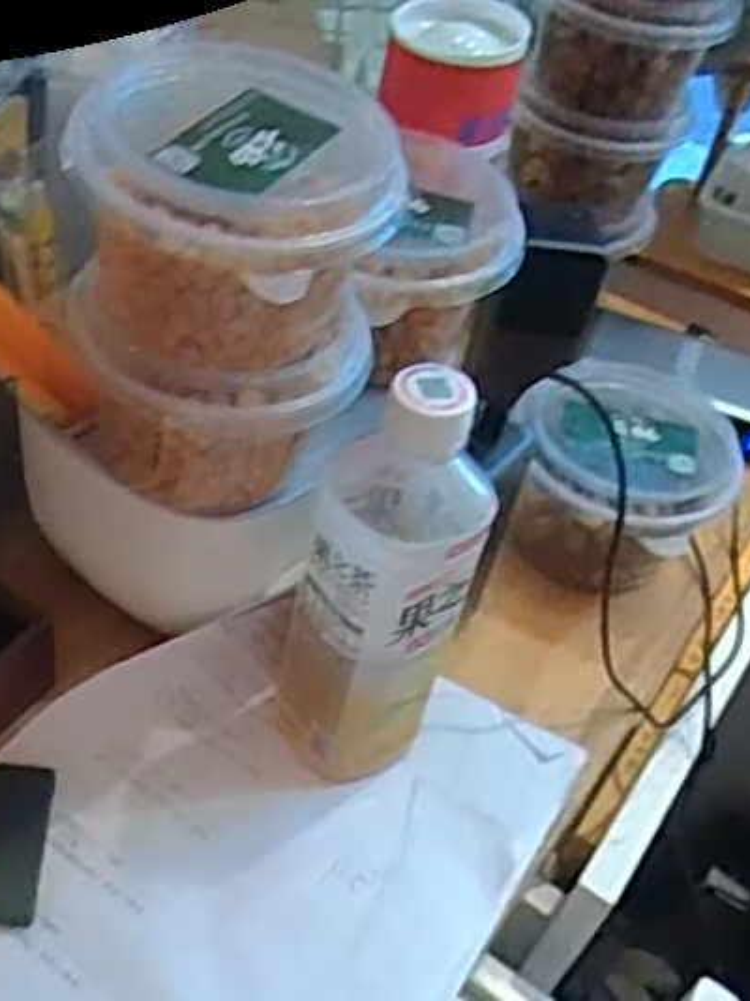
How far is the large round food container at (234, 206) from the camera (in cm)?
41.3
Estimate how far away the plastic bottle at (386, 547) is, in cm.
47.3
